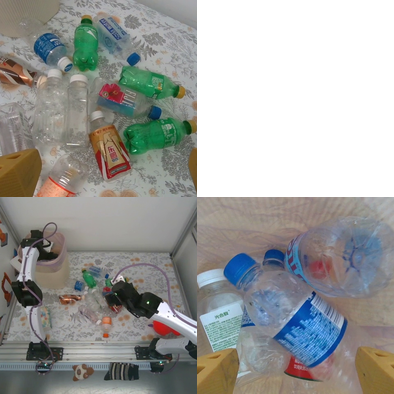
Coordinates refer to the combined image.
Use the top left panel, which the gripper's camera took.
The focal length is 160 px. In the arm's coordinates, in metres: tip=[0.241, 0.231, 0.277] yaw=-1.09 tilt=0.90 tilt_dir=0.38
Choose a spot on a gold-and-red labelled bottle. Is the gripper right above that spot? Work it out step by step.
Gold-and-red labelled bottle: at (109, 151)
Where the gripper would land: (100, 167)
Error right in the image ~ 0.015 m
Error up in the image ~ 0.025 m
Image right, in the arm's axes = (cos(yaw), sin(yaw)) = (cos(-1.09), sin(-1.09)) = (0.462, -0.887)
Image up, in the arm's axes = (-sin(yaw), cos(yaw)) = (0.887, 0.462)
Move = error right * image right + error up * image up = 0.015 * (0.462, -0.887) + 0.025 * (0.887, 0.462) = (0.029, -0.002) m
Goal = tip + move = (0.241, 0.231) + (0.029, -0.002) = (0.270, 0.229) m
Length of the move = sqrt(0.029**2 + (-0.002)**2) = 0.029 m
Lined up (within 0.02 m)? 0.029 >= 0.02, so no
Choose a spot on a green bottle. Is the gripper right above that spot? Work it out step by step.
Green bottle: at (158, 135)
Where the gripper would land: (100, 167)
Error right in the image ~ 0.113 m
Error up in the image ~ 0.057 m
Image right, in the arm's axes = (cos(yaw), sin(yaw)) = (cos(-1.09), sin(-1.09)) = (0.462, -0.887)
Image up, in the arm's axes = (-sin(yaw), cos(yaw)) = (0.887, 0.462)
Move = error right * image right + error up * image up = 0.113 * (0.462, -0.887) + 0.057 * (0.887, 0.462) = (0.103, -0.074) m
Goal = tip + move = (0.241, 0.231) + (0.103, -0.074) = (0.344, 0.157) m
Length of the move = sqrt(0.103**2 + (-0.074)**2) = 0.127 m
Lined up (within 0.02 m)? 0.127 >= 0.02, so no
